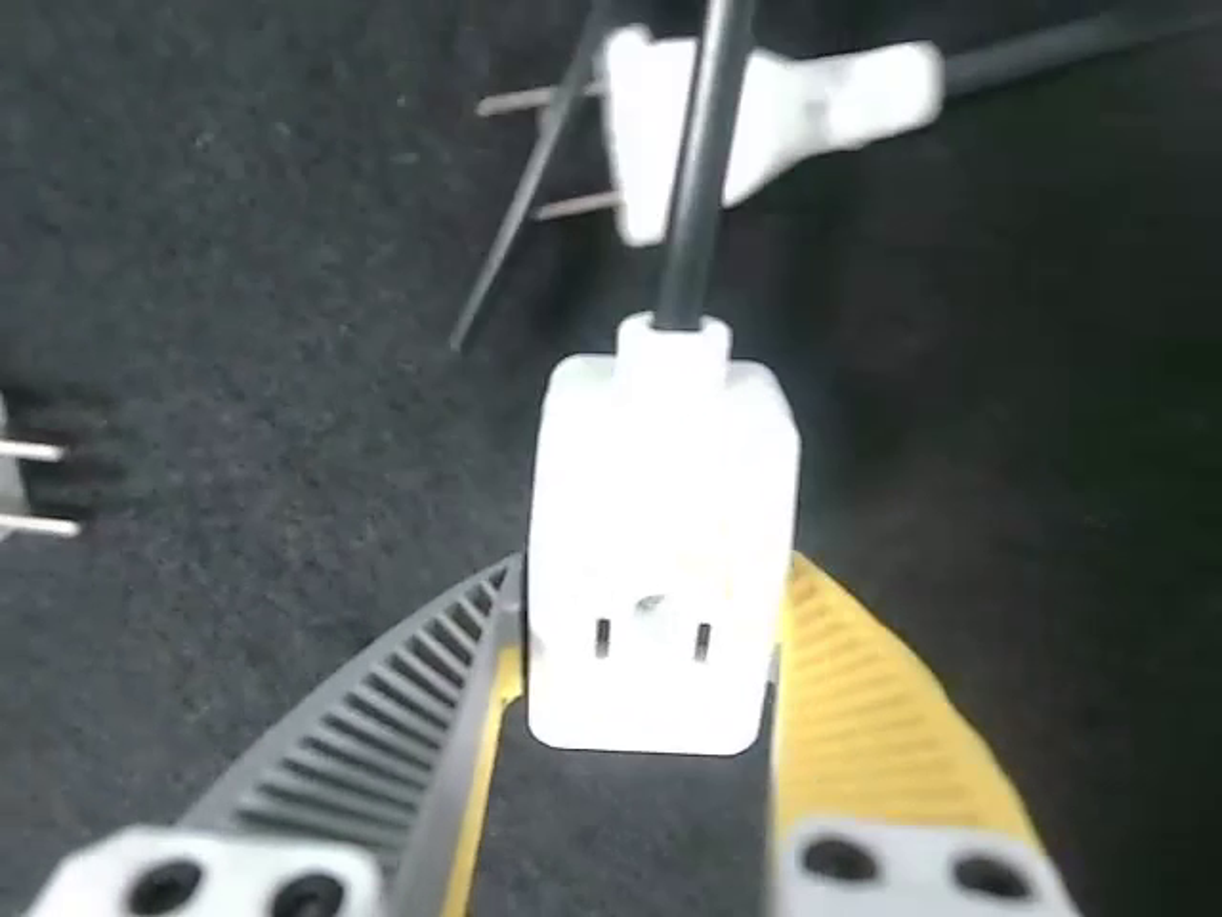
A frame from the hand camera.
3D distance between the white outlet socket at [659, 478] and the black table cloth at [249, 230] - 65 millimetres
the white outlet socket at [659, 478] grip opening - 31 millimetres
